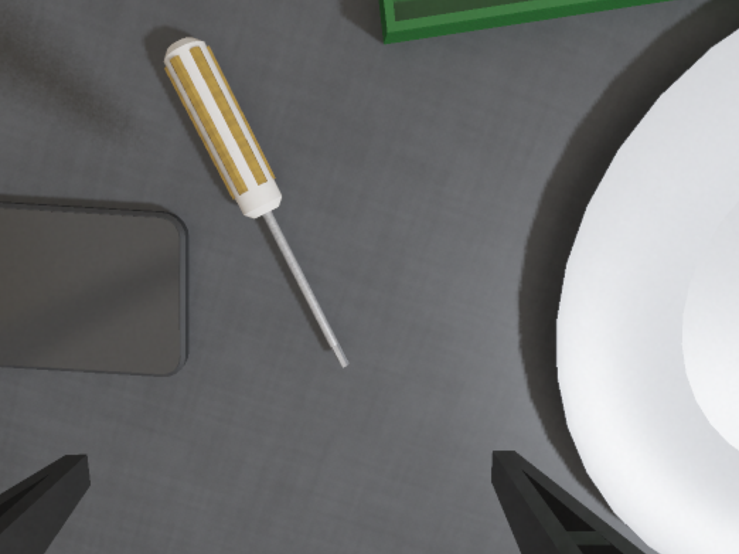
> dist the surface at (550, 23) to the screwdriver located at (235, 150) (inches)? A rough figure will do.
They're about 5 inches apart.
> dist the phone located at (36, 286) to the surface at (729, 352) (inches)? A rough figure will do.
They're about 11 inches apart.
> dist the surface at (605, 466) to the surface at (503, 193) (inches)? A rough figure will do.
They're about 5 inches apart.
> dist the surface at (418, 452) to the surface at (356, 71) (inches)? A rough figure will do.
They're about 6 inches apart.
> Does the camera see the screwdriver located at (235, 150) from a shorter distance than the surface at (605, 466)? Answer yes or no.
yes
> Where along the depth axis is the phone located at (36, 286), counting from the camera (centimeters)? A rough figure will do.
21 centimeters from the camera.
